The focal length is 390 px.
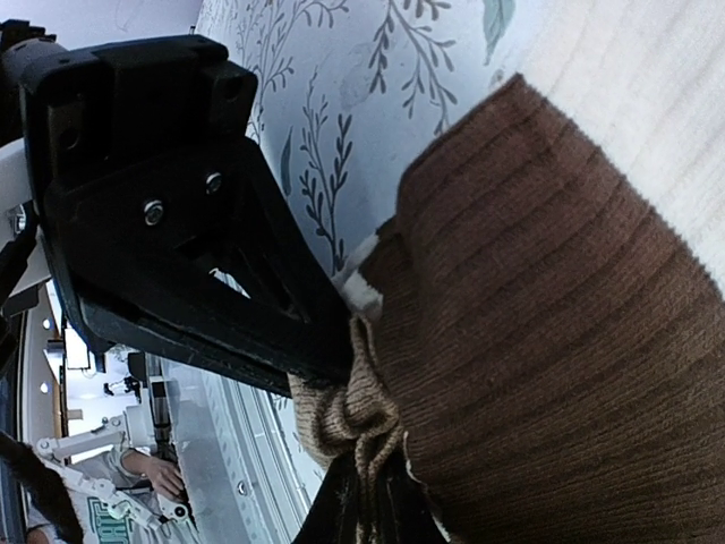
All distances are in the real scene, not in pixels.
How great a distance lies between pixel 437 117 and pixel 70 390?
361.7 cm

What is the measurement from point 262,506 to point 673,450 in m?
0.214

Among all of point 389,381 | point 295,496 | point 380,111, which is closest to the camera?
point 389,381

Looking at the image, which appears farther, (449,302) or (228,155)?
(228,155)

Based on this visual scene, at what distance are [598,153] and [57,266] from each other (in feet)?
0.432

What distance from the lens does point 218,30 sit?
297 millimetres

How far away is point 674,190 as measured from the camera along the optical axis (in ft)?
0.132

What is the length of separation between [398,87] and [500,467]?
0.092 m

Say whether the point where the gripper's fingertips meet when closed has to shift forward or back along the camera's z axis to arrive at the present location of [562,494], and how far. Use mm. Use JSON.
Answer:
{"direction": "back", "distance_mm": 43}

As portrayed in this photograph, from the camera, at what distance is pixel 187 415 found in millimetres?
387

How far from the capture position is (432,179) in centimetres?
7.6

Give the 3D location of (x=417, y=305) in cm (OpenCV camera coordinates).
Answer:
(1.1, 0.8, 8.1)

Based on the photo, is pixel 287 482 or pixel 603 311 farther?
pixel 287 482

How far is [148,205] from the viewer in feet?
0.270

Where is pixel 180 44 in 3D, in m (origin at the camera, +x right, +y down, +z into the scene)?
(-0.051, -0.062, 0.086)

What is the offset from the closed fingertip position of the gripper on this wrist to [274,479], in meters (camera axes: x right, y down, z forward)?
(-0.047, 0.054, 0.079)

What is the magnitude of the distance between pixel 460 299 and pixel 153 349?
8.3cm

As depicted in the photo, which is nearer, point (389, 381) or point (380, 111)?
point (389, 381)

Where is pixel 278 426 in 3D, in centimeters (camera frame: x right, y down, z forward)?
(-3.9, 7.2, 16.3)

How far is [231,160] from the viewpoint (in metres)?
0.103

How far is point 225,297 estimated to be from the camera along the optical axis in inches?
3.30

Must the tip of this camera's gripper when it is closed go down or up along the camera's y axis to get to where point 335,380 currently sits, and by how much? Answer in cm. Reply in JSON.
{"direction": "up", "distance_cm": 2.6}

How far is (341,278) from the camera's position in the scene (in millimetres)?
106

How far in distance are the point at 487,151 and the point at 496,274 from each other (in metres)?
0.022

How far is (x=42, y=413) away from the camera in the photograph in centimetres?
220.2

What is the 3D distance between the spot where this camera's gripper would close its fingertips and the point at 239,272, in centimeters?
7.3

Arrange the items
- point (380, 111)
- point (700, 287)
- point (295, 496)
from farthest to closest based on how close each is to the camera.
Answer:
point (295, 496) > point (380, 111) > point (700, 287)
